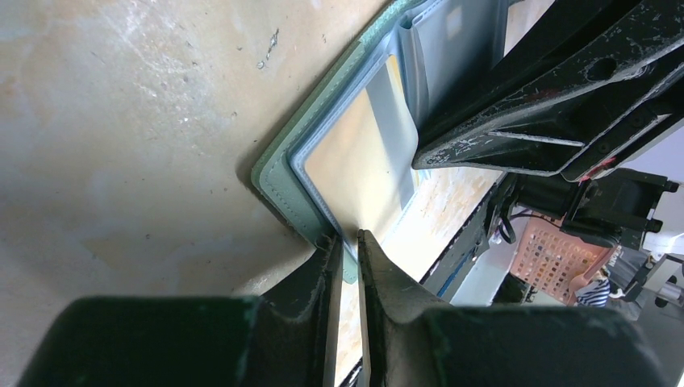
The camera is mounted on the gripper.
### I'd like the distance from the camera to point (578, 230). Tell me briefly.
Looks like 40.5 cm.

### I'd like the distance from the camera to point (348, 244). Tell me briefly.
Looks like 15.2 cm.

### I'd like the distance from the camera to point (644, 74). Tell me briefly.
Looks like 13.3 cm.

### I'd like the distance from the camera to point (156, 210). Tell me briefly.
Looks like 8.4 cm.

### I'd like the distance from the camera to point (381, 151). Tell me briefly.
Looks like 14.4 cm.

